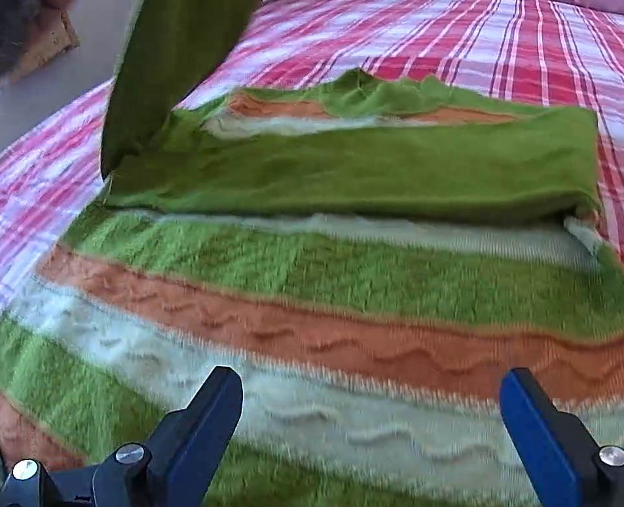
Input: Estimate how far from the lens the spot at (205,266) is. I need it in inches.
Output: Maybe 9.3 inches.
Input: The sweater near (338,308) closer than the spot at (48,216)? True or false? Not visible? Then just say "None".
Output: true
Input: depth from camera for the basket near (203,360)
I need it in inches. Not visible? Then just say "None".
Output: None
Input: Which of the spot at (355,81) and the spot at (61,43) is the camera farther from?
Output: The spot at (61,43) lies farther out.
